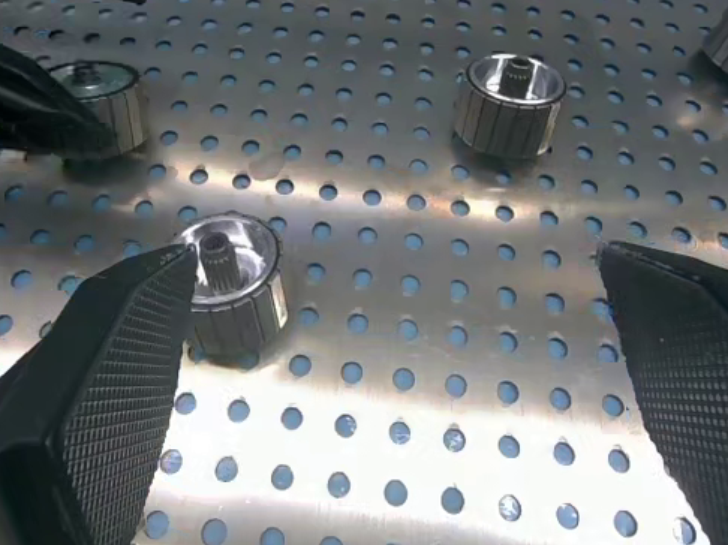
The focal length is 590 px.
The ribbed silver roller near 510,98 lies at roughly 208 mm from the camera.
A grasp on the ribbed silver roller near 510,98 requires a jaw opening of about 35 mm.
